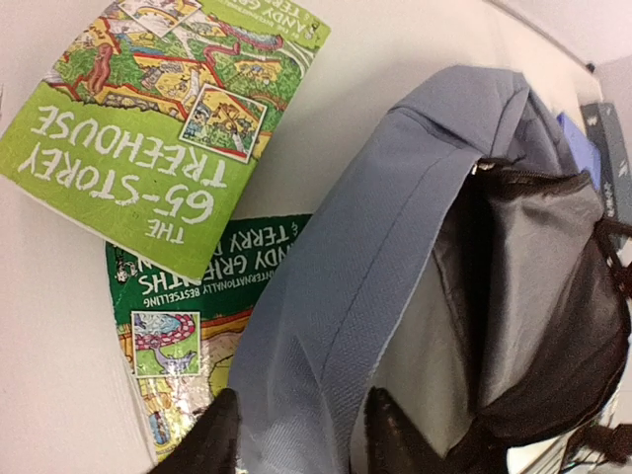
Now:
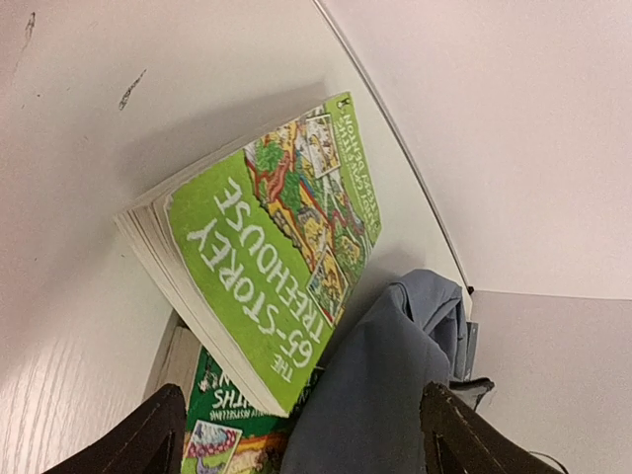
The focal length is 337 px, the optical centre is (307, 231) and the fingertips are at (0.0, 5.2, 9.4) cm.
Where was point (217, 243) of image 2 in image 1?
[47, 158]
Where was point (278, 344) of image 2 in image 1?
[150, 208]
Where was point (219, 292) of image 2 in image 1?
[61, 192]
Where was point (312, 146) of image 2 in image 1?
[143, 17]
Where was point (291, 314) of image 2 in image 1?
[161, 173]
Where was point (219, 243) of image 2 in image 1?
[49, 156]
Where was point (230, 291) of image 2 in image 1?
[72, 186]
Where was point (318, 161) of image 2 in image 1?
[158, 22]
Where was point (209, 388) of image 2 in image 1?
[129, 277]
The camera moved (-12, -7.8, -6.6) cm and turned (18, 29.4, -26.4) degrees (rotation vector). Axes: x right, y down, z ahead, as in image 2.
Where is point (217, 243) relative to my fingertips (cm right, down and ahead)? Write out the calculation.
In image 1: (47, 158)
Lens distortion: too large to triangulate
Depth by eye ≈ 13.7 cm
Right of the camera = (x − centre x) × depth ÷ focal length = (217 − 307) × 13.7 ÷ 337 = -3.7 cm
Down from the camera = (y − centre y) × depth ÷ focal length = (243 − 231) × 13.7 ÷ 337 = 0.5 cm
From the fingertips = (right, down, depth) − fingertips = (-3.7, 0.5, 13.7) − (0.0, 5.2, 9.4) = (-3.7, -4.7, 4.3) cm
Between the fingers? no
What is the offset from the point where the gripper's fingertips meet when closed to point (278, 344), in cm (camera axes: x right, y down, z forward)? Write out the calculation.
In image 1: (150, 208)
Lens distortion: significant, but it mostly cancels in the depth
Without the rotation = (150, 208) rotated by (-18, -29.4, 26.4) degrees = (-131, 172)
Disparity in x = -131 − 278 = -409 px
Pixels from centre = -131 − 307 = -438 px
Depth = (focal length × move right − pixels from centre × move ahead) ÷ disparity = (337 × (-12) − (-438) × (-6.6)) ÷ (-409) = (-4044 − 2890.8) ÷ (-409) = -6934.8 ÷ (-409) = 17.0 cm
Right of the camera ≈ -1.5 cm
Down from the camera ≈ 5.9 cm
From the fingertips = (right, down, depth) − fingertips = (-1.5, 5.9, 17.0) − (0.0, 5.2, 9.4) = (-1.5, 0.7, 7.6) cm
Between the fingers? no
